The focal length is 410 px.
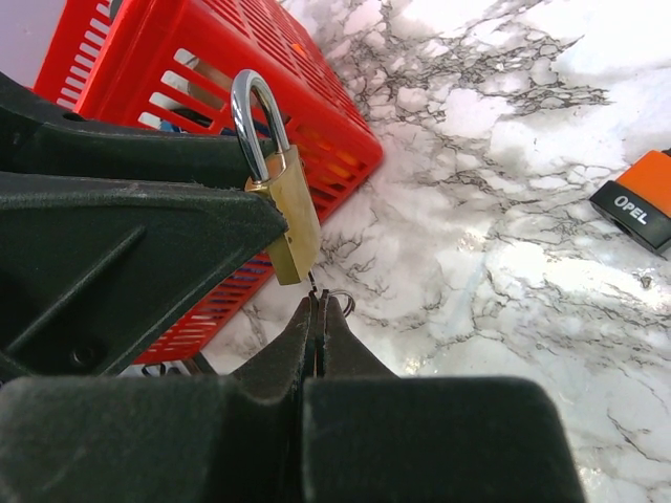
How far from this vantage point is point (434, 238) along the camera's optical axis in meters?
0.333

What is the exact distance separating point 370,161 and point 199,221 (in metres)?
0.284

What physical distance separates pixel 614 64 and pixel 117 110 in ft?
1.013

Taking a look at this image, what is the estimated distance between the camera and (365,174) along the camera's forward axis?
38.3cm

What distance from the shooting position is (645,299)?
0.749 feet

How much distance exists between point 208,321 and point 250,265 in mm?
110

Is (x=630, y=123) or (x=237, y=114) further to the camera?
(x=630, y=123)

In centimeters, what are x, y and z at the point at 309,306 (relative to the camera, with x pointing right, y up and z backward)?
(-0.9, -1.7, -13.4)

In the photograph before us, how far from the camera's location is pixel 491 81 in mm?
326

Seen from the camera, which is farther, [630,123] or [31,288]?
[630,123]

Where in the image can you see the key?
(314,281)

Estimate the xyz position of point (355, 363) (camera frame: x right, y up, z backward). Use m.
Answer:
(0.004, -0.023, -0.087)

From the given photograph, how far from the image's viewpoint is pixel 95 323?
0.385ft

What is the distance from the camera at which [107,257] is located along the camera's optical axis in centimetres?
10.7

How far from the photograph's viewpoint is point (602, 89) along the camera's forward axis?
0.267 m

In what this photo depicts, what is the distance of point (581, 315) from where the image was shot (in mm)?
249

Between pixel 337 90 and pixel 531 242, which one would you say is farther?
pixel 337 90

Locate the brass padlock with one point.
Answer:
(294, 215)

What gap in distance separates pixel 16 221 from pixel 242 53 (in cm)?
18.4
